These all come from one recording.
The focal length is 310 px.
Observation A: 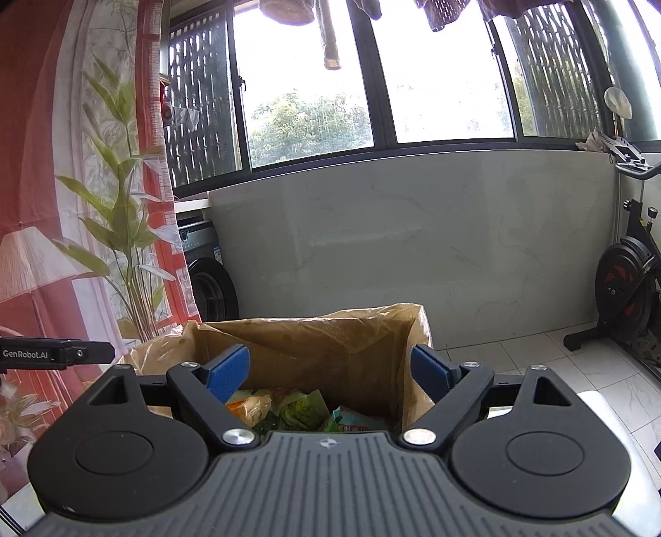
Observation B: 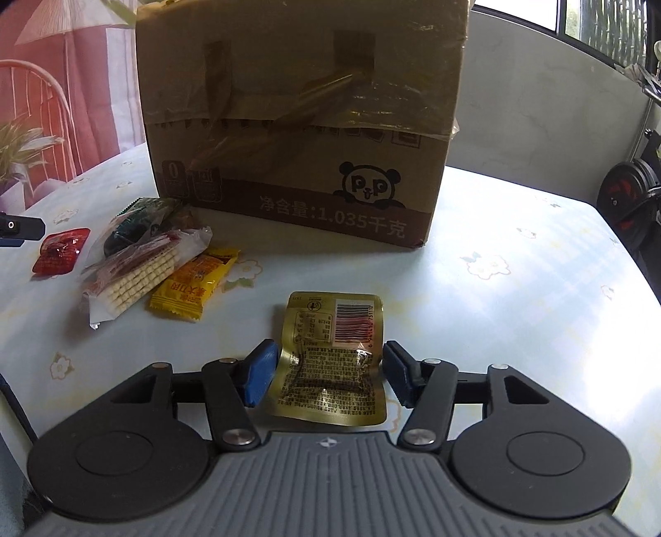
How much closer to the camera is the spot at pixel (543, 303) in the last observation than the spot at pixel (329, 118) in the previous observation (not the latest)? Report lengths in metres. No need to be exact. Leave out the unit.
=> 1.2
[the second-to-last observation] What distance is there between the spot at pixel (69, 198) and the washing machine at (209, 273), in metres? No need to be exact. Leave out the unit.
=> 0.9
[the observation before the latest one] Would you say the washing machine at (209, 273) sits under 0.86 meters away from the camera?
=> Nope.
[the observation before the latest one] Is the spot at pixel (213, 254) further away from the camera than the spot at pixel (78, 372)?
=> Yep.
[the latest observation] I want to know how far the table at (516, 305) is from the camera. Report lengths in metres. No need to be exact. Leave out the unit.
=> 0.2
